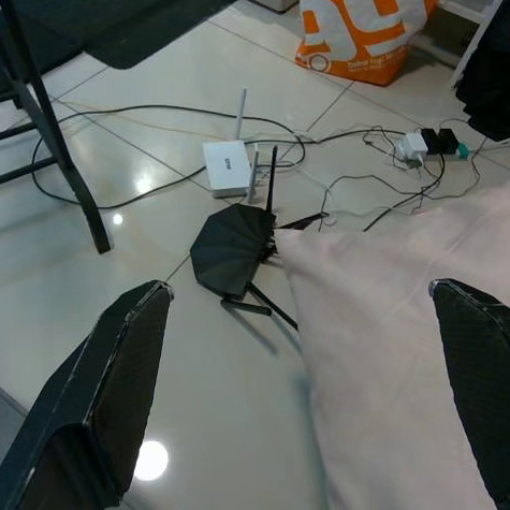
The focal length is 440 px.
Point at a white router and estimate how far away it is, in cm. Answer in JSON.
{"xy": [228, 163], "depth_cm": 101.7}
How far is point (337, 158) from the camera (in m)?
1.110
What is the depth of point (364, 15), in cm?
114.5
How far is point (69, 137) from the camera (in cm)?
105.7
